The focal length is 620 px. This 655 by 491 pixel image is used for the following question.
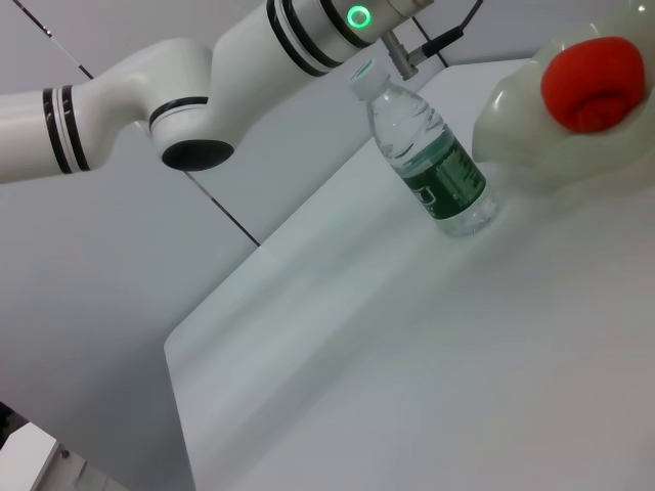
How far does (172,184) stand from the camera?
0.888m

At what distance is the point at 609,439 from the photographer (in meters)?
0.337

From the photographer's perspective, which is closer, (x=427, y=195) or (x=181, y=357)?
(x=427, y=195)

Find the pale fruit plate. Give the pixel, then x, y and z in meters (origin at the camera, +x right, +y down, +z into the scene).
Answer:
(512, 134), at (0.170, -0.108, 0.597)

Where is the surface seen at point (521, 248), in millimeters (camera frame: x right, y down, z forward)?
(154, 1, 512)

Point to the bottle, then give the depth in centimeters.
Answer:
(435, 165), 53.5 centimeters

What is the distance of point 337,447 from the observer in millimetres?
480

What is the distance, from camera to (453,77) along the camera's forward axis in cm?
92.2

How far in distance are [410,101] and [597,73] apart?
15.9cm

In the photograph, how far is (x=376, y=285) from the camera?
62.3cm

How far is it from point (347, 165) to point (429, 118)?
423mm

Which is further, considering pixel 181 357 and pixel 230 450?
pixel 181 357

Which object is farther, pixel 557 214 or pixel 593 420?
pixel 557 214

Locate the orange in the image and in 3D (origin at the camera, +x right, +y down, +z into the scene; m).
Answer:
[594,83], at (0.221, -0.140, 0.533)

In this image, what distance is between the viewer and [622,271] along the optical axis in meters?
0.420

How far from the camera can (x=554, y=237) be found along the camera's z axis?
49.2 cm

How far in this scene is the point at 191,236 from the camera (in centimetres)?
91.5

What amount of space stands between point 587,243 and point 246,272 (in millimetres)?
540

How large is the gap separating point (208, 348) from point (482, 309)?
415 millimetres

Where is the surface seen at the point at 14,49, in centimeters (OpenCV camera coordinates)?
(-39.8, -24.7, 78.0)
